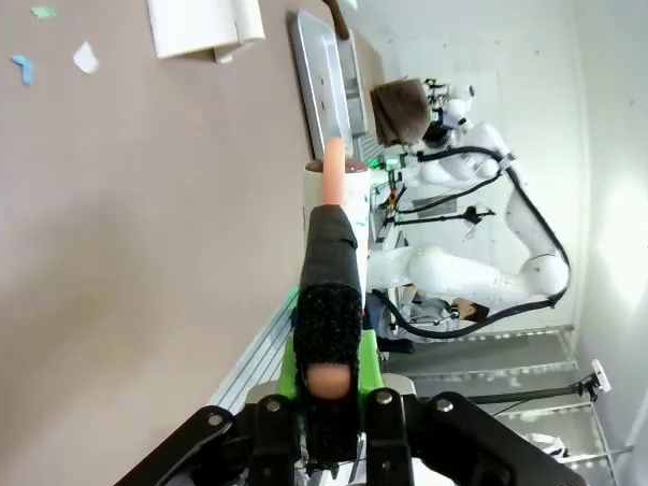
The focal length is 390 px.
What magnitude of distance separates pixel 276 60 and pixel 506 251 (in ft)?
12.86

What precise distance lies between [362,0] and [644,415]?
495.4 centimetres

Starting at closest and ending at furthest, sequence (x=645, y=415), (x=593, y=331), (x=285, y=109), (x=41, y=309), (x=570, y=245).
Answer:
(x=41, y=309)
(x=285, y=109)
(x=645, y=415)
(x=593, y=331)
(x=570, y=245)

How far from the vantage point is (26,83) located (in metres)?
0.20

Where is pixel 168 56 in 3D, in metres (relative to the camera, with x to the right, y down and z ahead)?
(-0.160, -0.193, 0.347)

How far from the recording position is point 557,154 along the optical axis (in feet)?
11.76

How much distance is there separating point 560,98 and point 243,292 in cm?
422.7

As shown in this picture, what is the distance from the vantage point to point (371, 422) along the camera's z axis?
0.09m

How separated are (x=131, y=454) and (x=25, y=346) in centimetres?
13.7

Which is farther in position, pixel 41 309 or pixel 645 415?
pixel 645 415

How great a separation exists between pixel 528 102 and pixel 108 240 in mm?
4306

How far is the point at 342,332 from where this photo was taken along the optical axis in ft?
0.34

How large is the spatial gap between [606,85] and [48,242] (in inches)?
153.86

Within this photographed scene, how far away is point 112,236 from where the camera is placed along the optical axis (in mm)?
286

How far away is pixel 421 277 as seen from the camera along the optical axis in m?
0.99

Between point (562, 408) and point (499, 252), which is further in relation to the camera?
point (499, 252)

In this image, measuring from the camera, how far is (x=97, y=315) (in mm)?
262

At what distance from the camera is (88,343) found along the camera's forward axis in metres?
0.25

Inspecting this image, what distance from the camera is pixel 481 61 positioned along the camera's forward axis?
3632mm

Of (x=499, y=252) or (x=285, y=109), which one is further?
(x=499, y=252)

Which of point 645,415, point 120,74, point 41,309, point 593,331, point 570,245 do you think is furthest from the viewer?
point 570,245

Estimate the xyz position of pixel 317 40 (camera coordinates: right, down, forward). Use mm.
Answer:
(-18, -513, 894)

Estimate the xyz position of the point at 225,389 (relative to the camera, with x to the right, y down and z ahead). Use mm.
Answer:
(-116, 171, 422)
